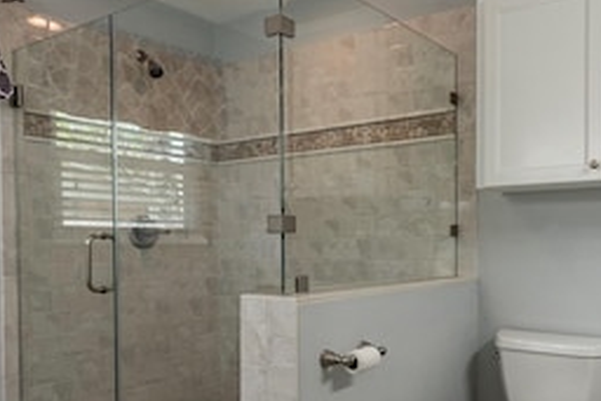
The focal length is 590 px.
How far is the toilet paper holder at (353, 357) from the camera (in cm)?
174.7
